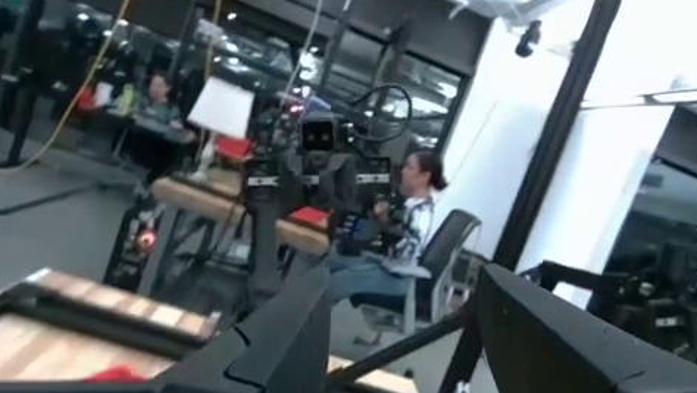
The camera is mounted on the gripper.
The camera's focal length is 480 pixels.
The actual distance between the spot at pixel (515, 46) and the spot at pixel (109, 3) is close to 4.03 metres.
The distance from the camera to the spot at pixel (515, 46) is 4.80 metres.
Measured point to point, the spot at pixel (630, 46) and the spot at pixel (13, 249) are 4.79 metres apart.
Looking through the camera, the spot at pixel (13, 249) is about 2.98 metres away.
